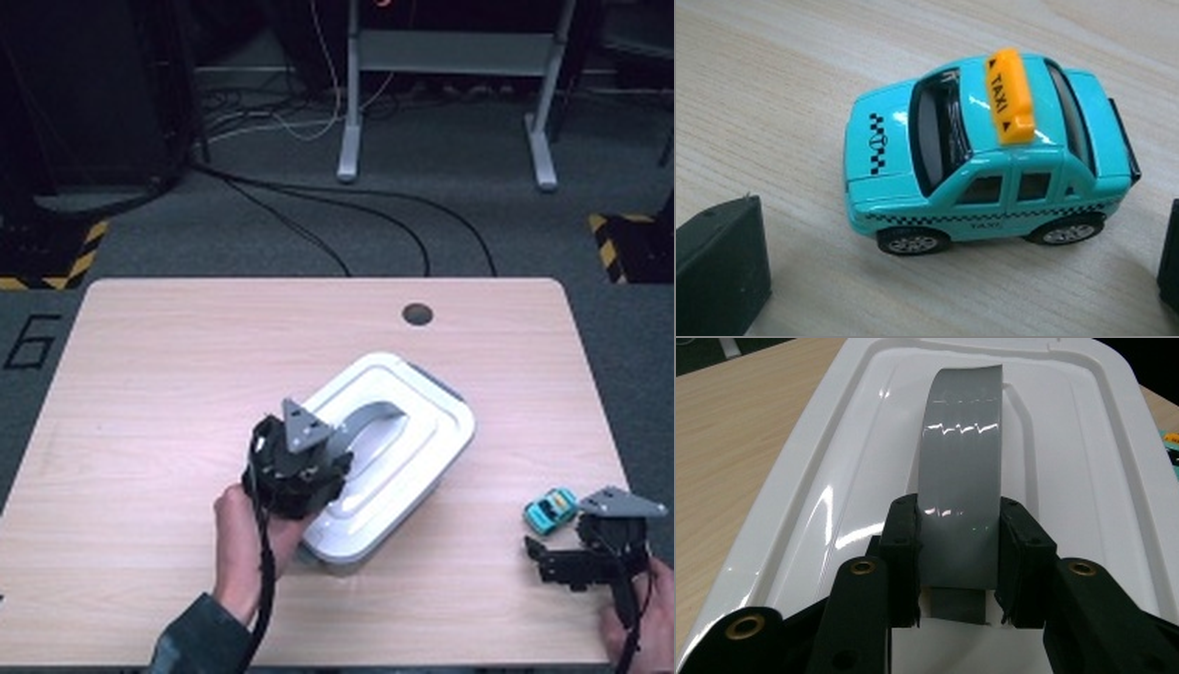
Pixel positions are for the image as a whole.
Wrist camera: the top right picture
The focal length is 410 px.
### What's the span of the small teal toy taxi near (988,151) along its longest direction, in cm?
6.3cm

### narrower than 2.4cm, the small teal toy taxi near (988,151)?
no

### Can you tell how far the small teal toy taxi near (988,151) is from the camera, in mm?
77mm

